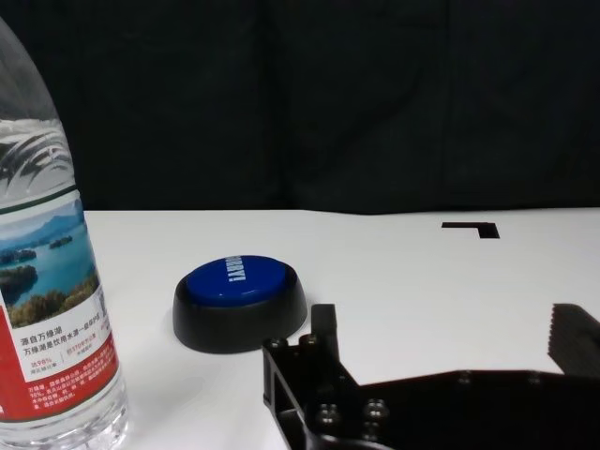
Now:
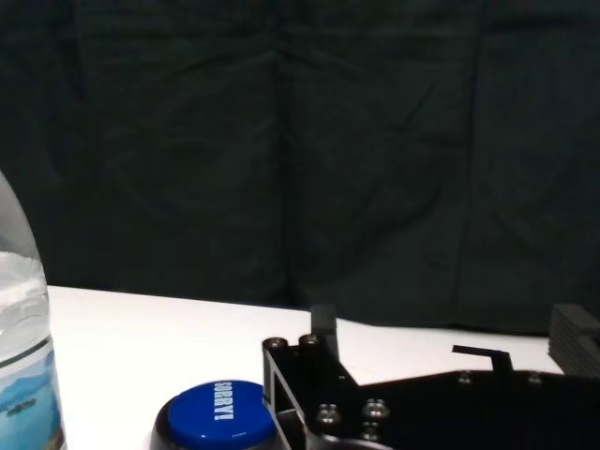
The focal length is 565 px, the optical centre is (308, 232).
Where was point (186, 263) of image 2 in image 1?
[183, 174]
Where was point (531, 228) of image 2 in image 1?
[510, 102]
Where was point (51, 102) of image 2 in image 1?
[32, 22]
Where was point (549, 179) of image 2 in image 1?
[525, 51]
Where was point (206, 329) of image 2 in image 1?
[210, 230]
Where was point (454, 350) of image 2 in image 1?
[443, 226]
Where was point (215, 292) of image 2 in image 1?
[213, 200]
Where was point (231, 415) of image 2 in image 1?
[243, 277]
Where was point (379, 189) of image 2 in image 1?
[363, 80]
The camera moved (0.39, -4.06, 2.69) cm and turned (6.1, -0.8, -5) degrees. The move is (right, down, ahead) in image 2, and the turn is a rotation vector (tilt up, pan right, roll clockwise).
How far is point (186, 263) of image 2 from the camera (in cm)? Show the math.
Match in image 1: (183, 174)
Lens distortion: small
Corrected for the turn = (183, 174) rotated by (-6.1, 0.8, 5) degrees = (195, 224)
Parallax in y = 224 − 263 = -39 px
Pixels from centre = 224 − 232 = -8 px
Depth = (focal length × move down − pixels from centre × move ahead) / parallax = (565 × (-4.06) − (-8) × 2.69) / (-39) = (-2293.9 − (-21.52)) / (-39) = -2272.38 / (-39) = 58.3 cm
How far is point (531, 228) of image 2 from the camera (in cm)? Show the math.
Match in image 1: (510, 102)
Lens distortion: small
Corrected for the turn = (510, 102) rotated by (-6.1, 0.8, 5) degrees = (523, 182)
Parallax in y = 182 − 228 = -46 px
Pixels from centre = 182 − 232 = -50 px
Depth = (focal length × move down − pixels from centre × move ahead) / parallax = (565 × (-4.06) − (-50) × 2.69) / (-46) = (-2293.9 − (-134.5)) / (-46) = -2159.4 / (-46) = 46.9 cm
